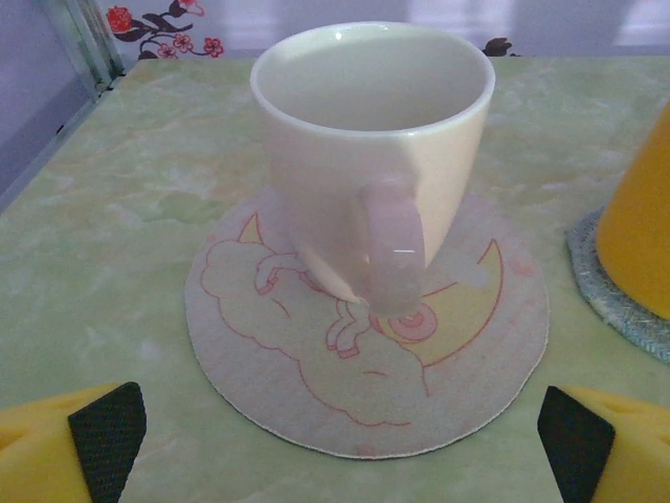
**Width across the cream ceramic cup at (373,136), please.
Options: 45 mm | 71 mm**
71 mm

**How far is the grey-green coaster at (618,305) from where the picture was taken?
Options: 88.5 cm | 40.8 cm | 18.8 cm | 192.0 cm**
18.8 cm

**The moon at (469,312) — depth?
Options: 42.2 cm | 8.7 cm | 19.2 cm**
19.2 cm

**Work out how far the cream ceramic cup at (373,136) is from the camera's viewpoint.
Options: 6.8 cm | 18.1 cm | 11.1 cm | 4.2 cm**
11.1 cm

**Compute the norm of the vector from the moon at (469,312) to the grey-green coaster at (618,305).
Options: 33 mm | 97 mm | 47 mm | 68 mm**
68 mm

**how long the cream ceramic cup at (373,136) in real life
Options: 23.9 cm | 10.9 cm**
10.9 cm

